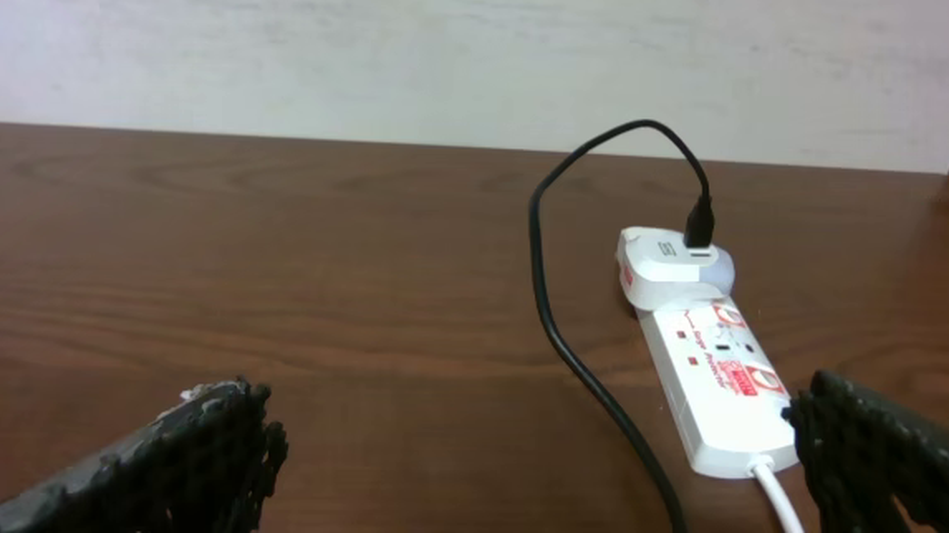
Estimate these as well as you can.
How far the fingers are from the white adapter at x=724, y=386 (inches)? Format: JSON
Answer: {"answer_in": 9.3}
